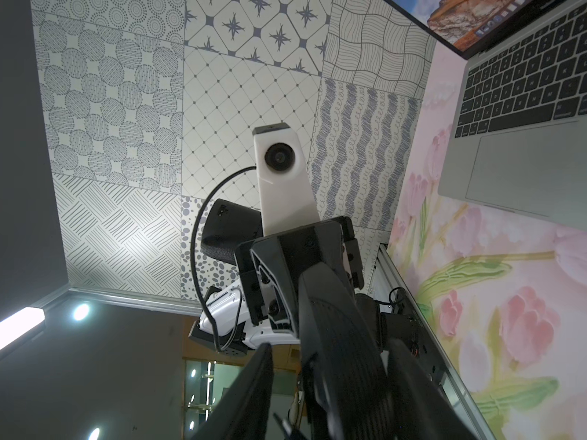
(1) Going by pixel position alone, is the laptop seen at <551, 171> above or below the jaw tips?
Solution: above
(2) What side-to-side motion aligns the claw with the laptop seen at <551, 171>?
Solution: right 0.221 metres
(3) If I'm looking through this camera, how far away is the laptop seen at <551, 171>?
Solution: 0.245 metres
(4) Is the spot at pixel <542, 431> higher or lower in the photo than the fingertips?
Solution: lower
